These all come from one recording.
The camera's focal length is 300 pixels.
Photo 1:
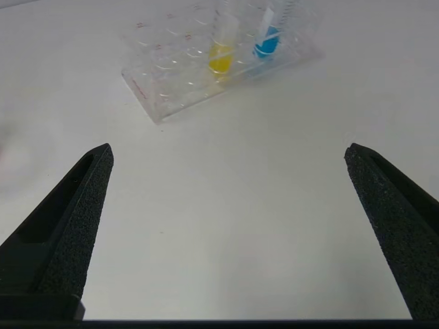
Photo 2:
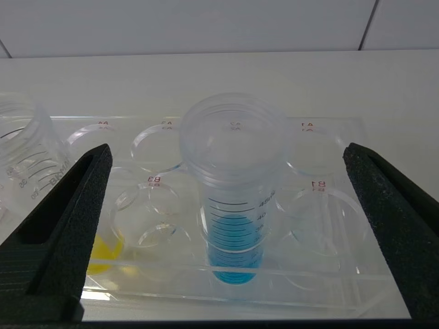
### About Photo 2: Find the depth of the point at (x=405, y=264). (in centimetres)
8.4

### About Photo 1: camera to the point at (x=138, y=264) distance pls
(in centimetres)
27.3

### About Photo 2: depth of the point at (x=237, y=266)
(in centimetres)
15.7

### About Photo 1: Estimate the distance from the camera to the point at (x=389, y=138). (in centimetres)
40.2

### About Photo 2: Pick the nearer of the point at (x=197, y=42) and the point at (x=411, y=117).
point at (x=411, y=117)

